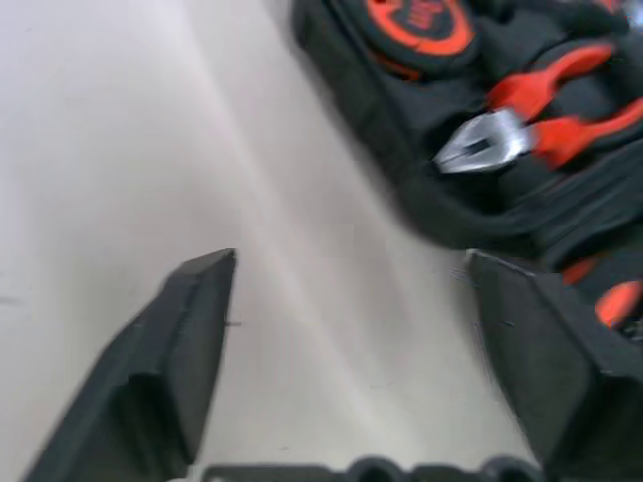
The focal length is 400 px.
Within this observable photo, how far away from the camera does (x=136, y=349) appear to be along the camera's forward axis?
0.206 ft

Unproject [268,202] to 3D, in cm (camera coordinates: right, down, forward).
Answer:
(-1.7, -1.3, 12.6)

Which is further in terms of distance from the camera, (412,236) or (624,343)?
(412,236)

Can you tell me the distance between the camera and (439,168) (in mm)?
131

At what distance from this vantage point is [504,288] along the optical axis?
0.285 ft

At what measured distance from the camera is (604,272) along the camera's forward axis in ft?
0.454

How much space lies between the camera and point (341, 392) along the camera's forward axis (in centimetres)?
11.2

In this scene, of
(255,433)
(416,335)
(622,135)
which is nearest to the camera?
(255,433)

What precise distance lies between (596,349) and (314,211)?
0.086 meters

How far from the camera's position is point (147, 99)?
0.126m

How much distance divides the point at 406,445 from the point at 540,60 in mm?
156

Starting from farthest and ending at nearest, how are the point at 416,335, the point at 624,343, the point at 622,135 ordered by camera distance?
the point at 622,135 > the point at 416,335 > the point at 624,343

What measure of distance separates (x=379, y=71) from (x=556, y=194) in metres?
0.076

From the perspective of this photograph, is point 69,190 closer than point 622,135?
Yes

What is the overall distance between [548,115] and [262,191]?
0.114 metres

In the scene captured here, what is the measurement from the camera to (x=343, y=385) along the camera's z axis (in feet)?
0.370

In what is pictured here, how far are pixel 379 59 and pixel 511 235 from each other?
0.076 meters

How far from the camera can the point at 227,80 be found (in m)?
0.138

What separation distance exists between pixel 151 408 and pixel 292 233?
0.071 m

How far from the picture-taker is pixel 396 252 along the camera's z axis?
13.3 cm

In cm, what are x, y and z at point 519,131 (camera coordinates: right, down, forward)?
(7.0, -3.9, 13.9)

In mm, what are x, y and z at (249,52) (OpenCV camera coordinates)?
(-27, -70, 145)

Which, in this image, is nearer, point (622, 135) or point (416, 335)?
point (416, 335)
